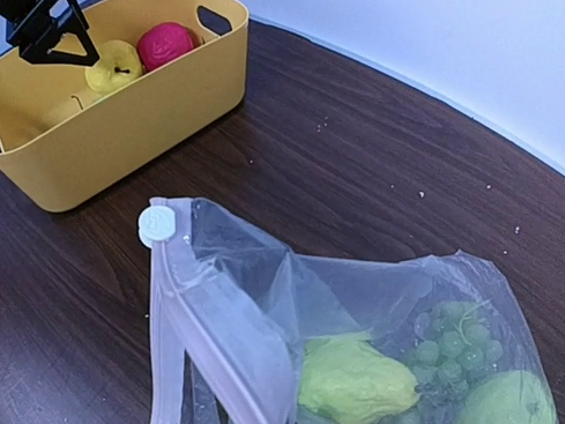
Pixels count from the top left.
i need the depth for the surface at (12, 327)
I need it in centimetres. Digits only. Answer: 30.5
How far is the surface at (517, 275) from where the picture was taken? I need it in centimetres. Digits only. Answer: 33.6
What's the camera depth reading for the surface at (77, 209)? I need it in centimetres. Digits only. Answer: 38.1
